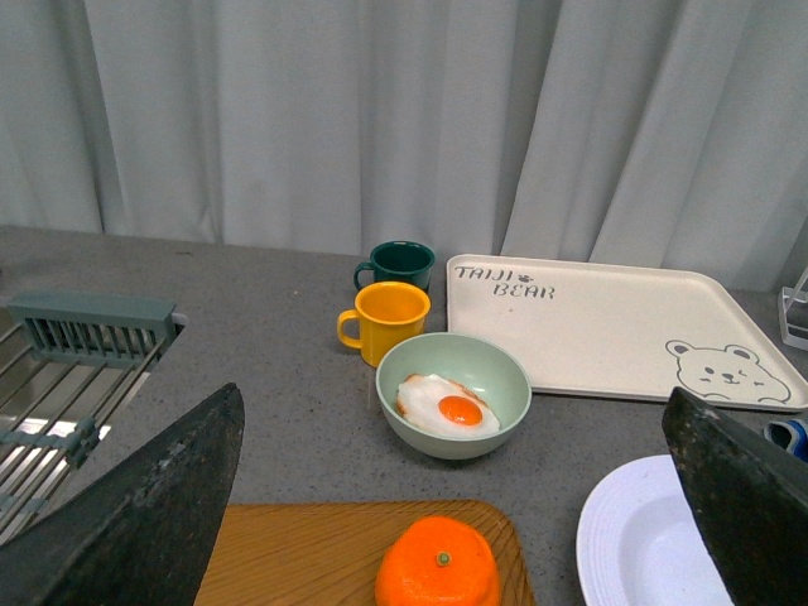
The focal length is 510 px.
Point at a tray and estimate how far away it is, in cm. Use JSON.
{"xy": [604, 331], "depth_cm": 61.5}
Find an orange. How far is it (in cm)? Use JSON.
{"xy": [442, 562], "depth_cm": 28.7}
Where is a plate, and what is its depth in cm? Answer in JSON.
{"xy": [640, 552], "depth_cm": 36.6}
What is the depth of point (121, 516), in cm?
6.4
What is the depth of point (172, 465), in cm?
7.4
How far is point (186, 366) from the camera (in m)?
0.531
